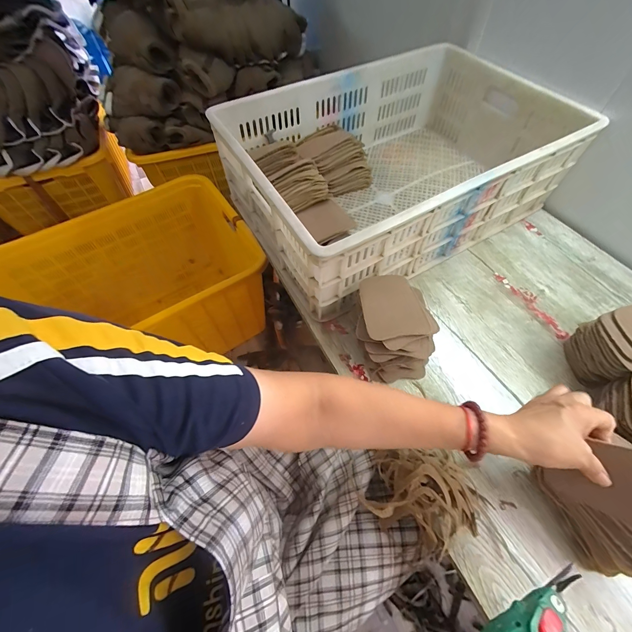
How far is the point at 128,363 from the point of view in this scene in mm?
180

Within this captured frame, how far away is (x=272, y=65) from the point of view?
1250 mm

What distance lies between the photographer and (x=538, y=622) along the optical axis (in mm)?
240

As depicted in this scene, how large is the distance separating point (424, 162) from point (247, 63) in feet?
2.94

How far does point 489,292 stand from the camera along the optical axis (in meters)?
0.58

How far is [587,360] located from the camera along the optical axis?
0.45 m

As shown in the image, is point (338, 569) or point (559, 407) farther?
point (338, 569)

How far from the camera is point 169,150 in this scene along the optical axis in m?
1.24

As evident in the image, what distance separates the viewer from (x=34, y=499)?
0.13 metres

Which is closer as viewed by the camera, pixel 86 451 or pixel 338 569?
pixel 86 451

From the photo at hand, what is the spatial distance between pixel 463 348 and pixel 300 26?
1.35m

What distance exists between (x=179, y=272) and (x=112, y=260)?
25.9cm

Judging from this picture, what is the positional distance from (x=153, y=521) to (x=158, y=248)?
122.6 cm

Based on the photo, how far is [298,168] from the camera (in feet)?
1.84

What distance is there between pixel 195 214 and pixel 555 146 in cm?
107.8

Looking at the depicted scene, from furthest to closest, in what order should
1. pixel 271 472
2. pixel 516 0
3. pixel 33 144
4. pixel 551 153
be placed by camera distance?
pixel 33 144, pixel 516 0, pixel 551 153, pixel 271 472

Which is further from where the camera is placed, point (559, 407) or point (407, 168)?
point (407, 168)

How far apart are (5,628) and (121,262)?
1247 mm

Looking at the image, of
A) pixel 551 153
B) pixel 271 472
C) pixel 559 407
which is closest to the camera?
pixel 559 407

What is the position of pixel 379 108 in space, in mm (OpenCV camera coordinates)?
(161, -524, 769)

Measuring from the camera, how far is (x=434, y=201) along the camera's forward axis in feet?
1.42

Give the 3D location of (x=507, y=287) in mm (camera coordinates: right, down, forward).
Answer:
(367, -54, 586)

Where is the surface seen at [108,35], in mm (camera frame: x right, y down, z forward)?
(-758, -1022, 1112)
